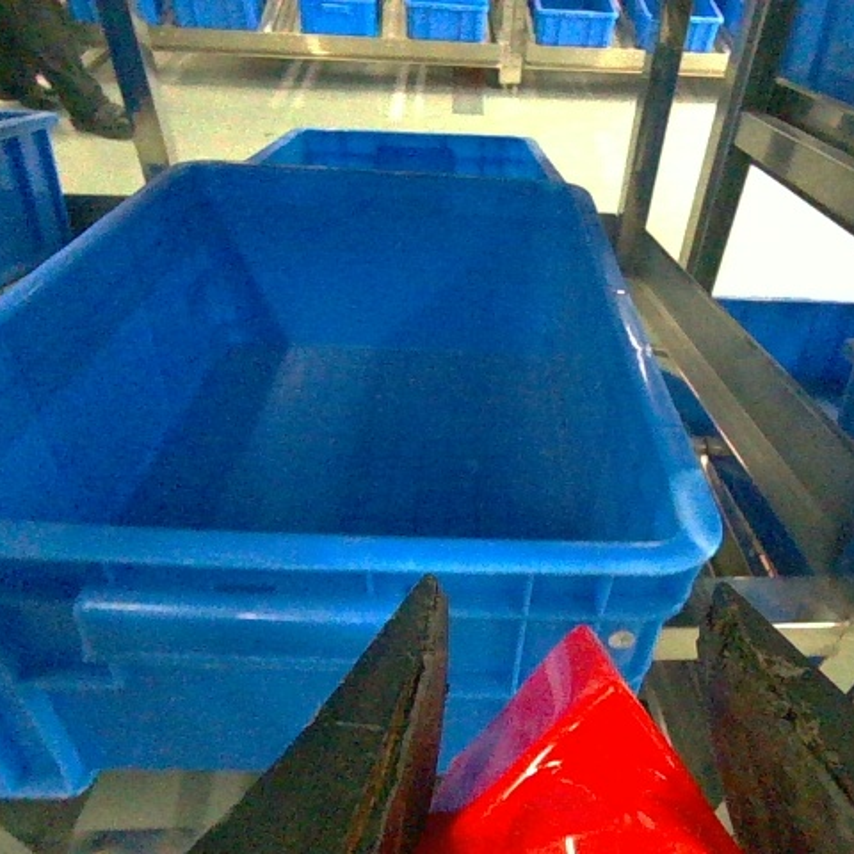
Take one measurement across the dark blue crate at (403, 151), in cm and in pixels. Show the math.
Physical size ≈ 33.1 cm
Edges: (272, 144), (547, 159)
Size in the image = √((547 − 272)² + (159 − 144)²) = 275 px
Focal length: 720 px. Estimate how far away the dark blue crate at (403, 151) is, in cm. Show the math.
Depth = focal length × physical size ÷ size in the image = 720 × 33.1 ÷ 275 = 86.7 cm
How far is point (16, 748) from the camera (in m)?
0.29
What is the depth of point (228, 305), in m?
0.62
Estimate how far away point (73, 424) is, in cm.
39.5
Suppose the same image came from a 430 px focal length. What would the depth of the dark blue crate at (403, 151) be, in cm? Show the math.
Depth = focal length × physical size ÷ size in the image = 430 × 33.1 ÷ 275 = 51.8 cm
